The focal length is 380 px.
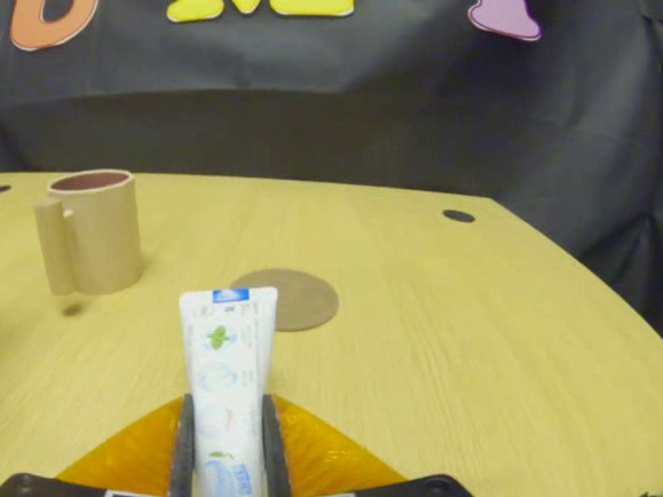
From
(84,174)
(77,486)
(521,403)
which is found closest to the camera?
(77,486)

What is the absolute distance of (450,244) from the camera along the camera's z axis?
0.440 m

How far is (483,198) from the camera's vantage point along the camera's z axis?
671 millimetres

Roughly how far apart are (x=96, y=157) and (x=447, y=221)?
0.656m

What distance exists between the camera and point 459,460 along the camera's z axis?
16.1 cm

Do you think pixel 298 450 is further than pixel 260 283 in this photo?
No

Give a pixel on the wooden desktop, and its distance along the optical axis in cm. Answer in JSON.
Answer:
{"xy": [486, 357], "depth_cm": 24.7}

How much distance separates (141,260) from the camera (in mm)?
294

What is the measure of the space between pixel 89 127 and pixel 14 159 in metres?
0.257

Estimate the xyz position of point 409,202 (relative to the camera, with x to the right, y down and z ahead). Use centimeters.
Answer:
(13.1, -8.4, 59.4)

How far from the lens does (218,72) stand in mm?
563

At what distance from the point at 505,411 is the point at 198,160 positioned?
0.637 metres

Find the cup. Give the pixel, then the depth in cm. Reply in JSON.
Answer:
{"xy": [94, 231], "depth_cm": 23.5}

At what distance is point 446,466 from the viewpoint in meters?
0.157

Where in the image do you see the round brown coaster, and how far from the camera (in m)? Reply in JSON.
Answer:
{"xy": [291, 298], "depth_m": 0.293}

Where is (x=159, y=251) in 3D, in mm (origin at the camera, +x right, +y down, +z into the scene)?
(-170, 4, 339)

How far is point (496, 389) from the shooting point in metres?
0.215

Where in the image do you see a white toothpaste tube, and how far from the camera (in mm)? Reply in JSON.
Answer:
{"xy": [227, 357], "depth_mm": 124}

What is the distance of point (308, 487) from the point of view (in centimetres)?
8.0

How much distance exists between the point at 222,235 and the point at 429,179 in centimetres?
42.3

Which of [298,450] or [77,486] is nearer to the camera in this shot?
[77,486]
